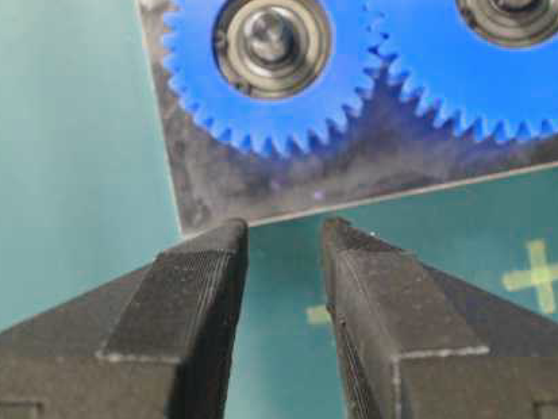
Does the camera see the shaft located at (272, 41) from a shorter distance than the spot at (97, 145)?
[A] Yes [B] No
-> [A]
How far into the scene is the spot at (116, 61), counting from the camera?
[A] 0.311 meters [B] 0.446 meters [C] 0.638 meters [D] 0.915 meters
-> [A]
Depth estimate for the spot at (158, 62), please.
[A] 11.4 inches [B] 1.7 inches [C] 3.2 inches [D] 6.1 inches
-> [A]
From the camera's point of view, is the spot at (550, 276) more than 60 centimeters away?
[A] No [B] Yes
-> [A]
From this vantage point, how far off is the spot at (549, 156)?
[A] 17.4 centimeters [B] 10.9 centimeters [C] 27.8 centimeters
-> [C]
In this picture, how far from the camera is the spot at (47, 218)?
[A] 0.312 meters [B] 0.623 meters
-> [A]
